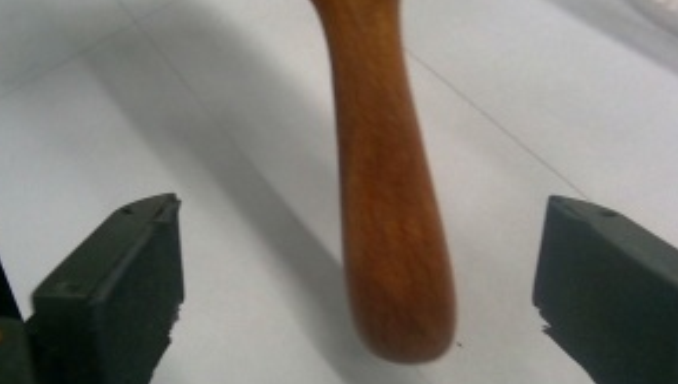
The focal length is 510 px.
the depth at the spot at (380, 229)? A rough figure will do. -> 0.13 metres
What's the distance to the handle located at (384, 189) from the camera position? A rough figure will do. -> 0.13 metres
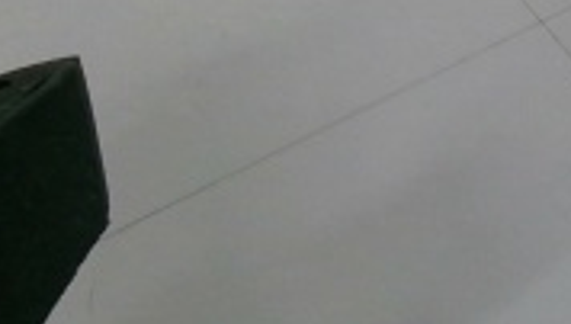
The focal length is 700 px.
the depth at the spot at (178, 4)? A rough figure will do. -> 0.22 metres
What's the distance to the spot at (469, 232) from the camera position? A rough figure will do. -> 0.19 metres
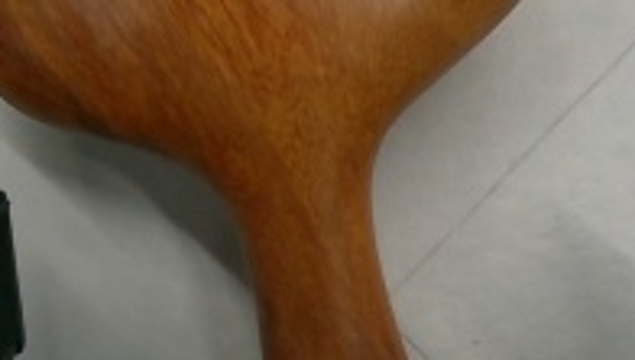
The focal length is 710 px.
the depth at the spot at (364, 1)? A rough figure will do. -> 0.07 metres
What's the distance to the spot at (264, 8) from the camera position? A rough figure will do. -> 0.07 metres
